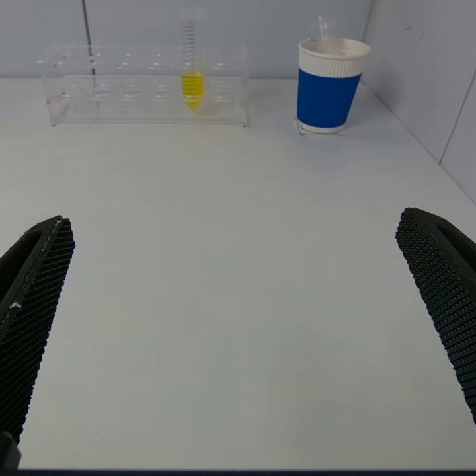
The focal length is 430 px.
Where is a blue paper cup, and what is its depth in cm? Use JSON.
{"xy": [332, 57], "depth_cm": 44.1}
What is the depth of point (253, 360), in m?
0.254
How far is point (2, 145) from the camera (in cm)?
47.4
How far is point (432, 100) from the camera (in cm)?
46.2
